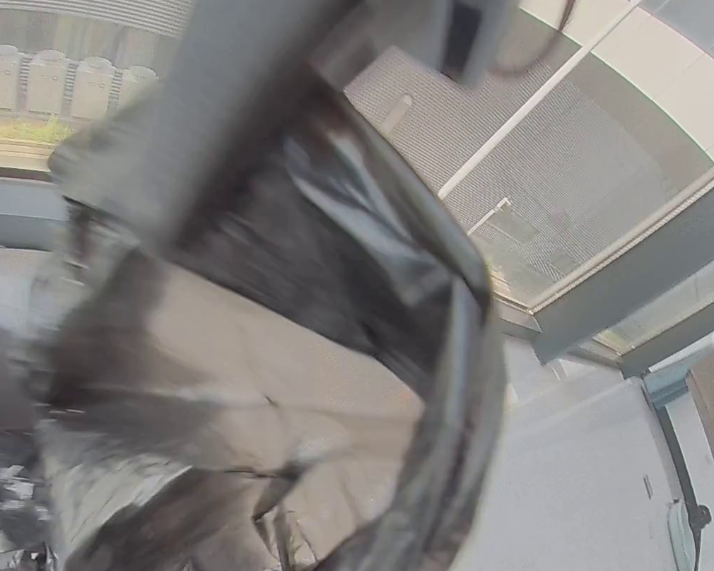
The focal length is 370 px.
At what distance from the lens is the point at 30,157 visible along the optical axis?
0.336 meters

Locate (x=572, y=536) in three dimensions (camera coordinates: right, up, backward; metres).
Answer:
(0.528, -0.526, -0.671)

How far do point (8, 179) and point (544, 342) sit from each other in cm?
129.3

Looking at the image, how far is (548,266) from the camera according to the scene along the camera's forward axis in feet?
3.219

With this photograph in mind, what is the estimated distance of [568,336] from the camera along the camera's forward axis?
106.2cm

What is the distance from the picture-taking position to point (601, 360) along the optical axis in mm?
1687

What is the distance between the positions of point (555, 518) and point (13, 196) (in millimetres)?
1092

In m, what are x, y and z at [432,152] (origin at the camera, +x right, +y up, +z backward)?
(0.122, 0.211, -0.598)

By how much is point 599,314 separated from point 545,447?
0.433m

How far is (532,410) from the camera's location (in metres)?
0.873

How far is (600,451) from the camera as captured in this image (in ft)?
3.486

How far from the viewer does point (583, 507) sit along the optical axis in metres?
0.781

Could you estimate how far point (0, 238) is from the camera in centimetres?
30.4

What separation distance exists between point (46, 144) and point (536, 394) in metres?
1.133

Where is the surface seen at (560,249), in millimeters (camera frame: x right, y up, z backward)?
(521, 112, -933)

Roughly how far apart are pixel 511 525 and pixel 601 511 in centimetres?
53.9

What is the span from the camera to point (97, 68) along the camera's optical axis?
32.0cm
